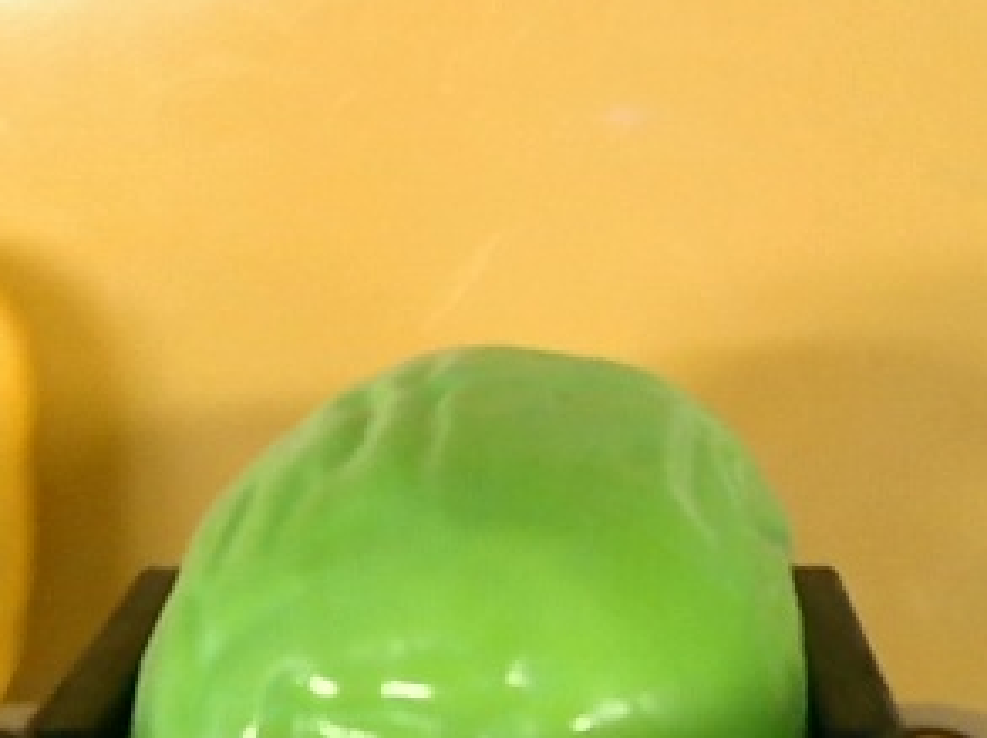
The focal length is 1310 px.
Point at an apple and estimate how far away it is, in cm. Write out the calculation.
Location: (459, 668)
Opposite edges: (143, 665), (806, 665)
Apparent size = 806 - 143 = 663 px
Real size: about 6.7 cm
Distance = focal length * real size / apparent size = 1310 * 6.7 / 663 = 13.2 cm
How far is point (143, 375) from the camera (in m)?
0.236
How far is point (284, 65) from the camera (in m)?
0.230
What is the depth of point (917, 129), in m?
0.224
